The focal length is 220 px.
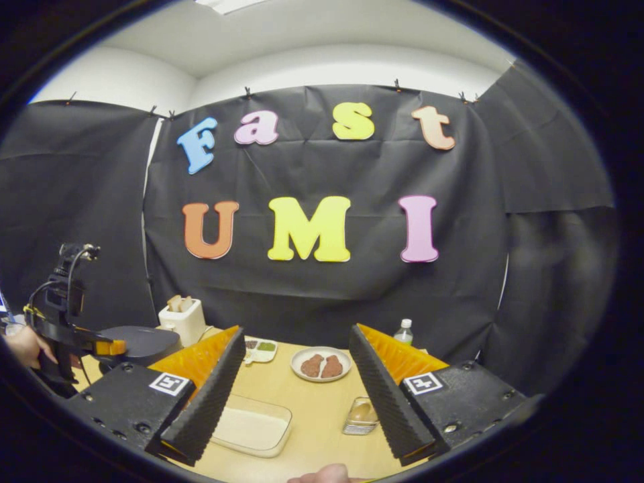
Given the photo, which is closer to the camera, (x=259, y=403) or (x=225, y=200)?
(x=259, y=403)

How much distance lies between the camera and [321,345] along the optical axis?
856mm

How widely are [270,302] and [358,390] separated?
1.861 ft

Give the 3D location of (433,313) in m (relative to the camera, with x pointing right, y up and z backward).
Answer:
(0.491, -0.345, -0.794)

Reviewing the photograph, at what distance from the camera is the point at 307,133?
0.89 m

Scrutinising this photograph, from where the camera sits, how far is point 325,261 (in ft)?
2.87

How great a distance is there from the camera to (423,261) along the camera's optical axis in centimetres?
81.6

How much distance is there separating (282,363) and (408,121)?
129.8 centimetres

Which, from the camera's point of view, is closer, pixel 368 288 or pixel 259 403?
pixel 259 403

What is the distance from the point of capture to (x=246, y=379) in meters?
0.50

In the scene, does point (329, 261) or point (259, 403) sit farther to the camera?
point (329, 261)

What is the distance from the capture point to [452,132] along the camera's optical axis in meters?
0.81

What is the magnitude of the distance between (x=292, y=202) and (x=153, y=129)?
0.99m

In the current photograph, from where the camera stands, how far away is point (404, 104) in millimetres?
850

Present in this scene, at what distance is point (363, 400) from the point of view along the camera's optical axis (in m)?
0.42

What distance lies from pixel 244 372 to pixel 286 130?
1.14 metres

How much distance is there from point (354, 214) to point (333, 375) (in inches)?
26.82

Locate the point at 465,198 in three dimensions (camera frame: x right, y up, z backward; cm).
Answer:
(65.7, 22.1, -79.4)

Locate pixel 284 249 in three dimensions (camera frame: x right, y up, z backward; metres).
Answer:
(-0.156, -0.037, -0.896)

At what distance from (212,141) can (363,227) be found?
2.913ft

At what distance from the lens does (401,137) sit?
85.0cm
